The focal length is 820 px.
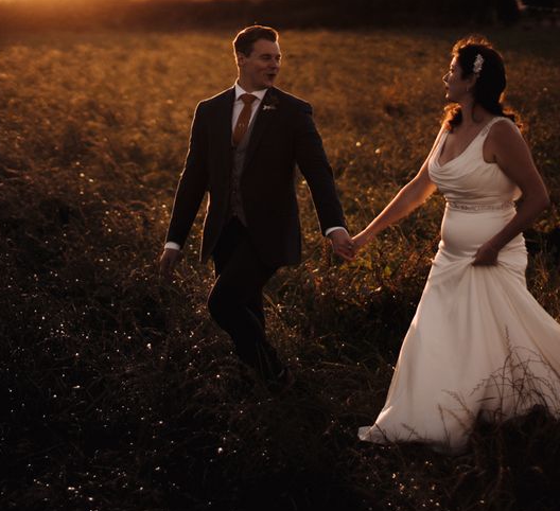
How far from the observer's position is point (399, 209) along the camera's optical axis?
14.7 feet

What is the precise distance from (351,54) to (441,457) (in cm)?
2195

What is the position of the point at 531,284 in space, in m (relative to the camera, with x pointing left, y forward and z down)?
(-1.82, 5.84, 0.21)

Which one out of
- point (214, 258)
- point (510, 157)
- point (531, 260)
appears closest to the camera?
point (510, 157)

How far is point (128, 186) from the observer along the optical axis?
362 inches

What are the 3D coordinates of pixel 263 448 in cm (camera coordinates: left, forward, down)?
(8, 396, 93)

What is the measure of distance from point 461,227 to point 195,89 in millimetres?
14447

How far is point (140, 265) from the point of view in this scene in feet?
21.4

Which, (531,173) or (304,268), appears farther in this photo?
(304,268)

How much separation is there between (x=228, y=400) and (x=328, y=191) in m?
1.27

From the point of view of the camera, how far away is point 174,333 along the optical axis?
5324 mm

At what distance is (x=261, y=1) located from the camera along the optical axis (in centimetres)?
4347

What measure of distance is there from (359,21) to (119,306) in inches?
1444

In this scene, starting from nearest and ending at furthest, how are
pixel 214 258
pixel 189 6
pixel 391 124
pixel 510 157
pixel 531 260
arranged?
pixel 510 157
pixel 214 258
pixel 531 260
pixel 391 124
pixel 189 6

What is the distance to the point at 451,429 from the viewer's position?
12.8ft

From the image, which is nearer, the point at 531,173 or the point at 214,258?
the point at 531,173

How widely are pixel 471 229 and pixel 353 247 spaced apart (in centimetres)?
63

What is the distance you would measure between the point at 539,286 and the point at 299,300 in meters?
1.70

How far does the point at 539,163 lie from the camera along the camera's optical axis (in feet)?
30.3

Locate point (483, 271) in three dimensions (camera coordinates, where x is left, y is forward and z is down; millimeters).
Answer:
(-1019, 4062, 83)

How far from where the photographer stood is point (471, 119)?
4.04 meters

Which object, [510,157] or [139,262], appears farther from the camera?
[139,262]

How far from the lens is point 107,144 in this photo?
11288 mm
